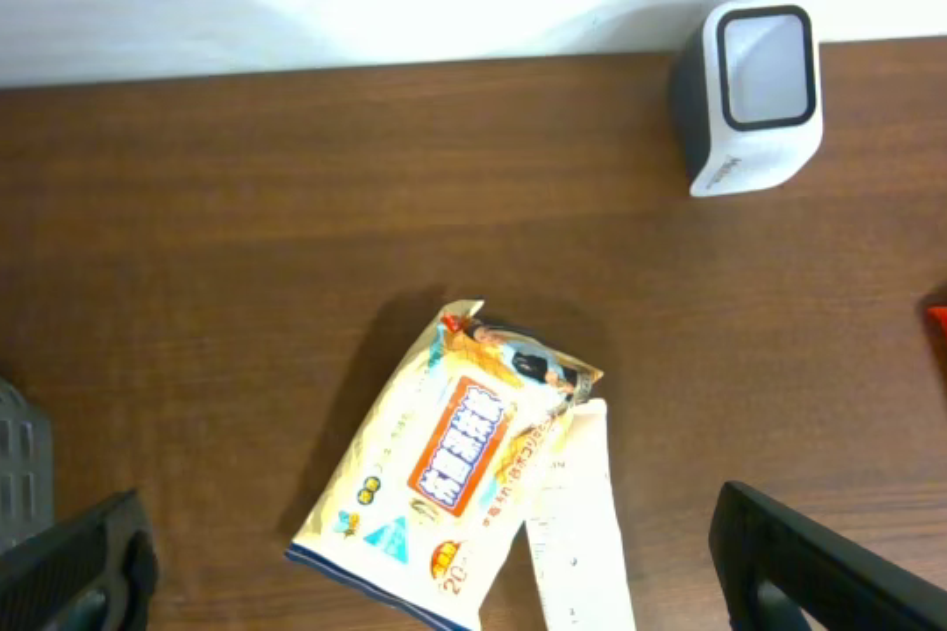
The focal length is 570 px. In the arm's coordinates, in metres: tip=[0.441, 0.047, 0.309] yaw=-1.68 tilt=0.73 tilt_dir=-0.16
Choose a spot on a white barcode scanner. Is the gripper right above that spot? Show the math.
White barcode scanner: at (746, 97)
Spot straight below the gripper: (413, 485)
Offset right in the image ≈ 0.233 m
Offset up in the image ≈ 0.270 m
Image right, in the arm's axes = (cos(yaw), sin(yaw)) = (cos(-1.68), sin(-1.68)) = (-0.109, -0.994)
Image up, in the arm's axes = (-sin(yaw), cos(yaw)) = (0.994, -0.109)
Move = offset right × image right + offset up × image up = 0.233 × (-0.109, -0.994) + 0.270 × (0.994, -0.109) = (0.243, -0.261) m
New position = tip + move = (0.441, 0.047) + (0.243, -0.261) = (0.684, -0.214) m
Length of the move = √(0.243² + (-0.261)²) = 0.357 m
Lined up (within 0.02 m)? 0.357 ≥ 0.02, so no
